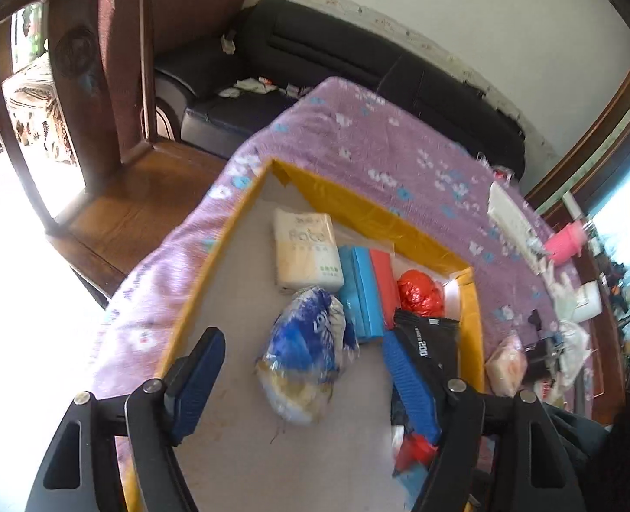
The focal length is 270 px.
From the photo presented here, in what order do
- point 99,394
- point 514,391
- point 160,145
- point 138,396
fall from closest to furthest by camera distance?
1. point 138,396
2. point 99,394
3. point 514,391
4. point 160,145

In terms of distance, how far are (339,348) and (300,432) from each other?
0.063m

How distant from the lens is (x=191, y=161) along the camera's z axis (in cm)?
59.7

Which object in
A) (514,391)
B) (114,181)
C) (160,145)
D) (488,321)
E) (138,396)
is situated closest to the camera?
(138,396)

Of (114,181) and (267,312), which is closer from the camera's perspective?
(267,312)

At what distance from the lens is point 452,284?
0.863ft

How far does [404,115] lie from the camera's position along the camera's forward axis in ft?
1.732

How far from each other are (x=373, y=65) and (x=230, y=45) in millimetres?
736

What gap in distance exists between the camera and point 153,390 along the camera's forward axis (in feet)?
0.205

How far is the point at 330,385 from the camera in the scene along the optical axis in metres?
0.140

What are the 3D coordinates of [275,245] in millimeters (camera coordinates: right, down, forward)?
(-29, -8, 197)

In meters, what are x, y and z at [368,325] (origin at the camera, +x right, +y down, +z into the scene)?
(0.038, 0.050, 0.185)

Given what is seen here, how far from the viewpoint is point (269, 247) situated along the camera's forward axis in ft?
0.652

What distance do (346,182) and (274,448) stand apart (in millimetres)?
270

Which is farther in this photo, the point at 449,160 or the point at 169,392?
the point at 449,160

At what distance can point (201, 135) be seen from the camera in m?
0.902

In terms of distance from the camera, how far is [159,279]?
0.164 meters

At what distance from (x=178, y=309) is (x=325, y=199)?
144 millimetres

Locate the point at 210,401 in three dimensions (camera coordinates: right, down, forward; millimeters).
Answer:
(-61, 85, 131)

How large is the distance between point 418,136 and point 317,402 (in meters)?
0.541

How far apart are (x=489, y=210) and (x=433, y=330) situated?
0.400 meters

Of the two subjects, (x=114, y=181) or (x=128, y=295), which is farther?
(x=114, y=181)

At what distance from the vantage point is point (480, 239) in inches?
14.67
